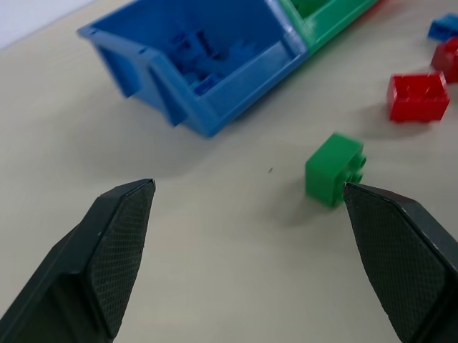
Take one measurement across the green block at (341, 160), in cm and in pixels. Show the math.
Physical size ~ 4.4 cm
Edges: (311, 196), (358, 141)
Size in pixels = sqrt((358 - 311)**2 + (196 - 141)**2) = 72 px
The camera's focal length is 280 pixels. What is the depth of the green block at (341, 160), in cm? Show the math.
Distance = focal length * physical size / size in pixels = 280 * 4.4 / 72 = 17.1 cm
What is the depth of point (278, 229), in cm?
17.0
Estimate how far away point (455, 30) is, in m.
0.245
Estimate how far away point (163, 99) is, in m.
0.227
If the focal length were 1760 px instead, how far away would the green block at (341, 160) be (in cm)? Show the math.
Distance = focal length * physical size / size in pixels = 1760 * 4.4 / 72 = 107.6 cm
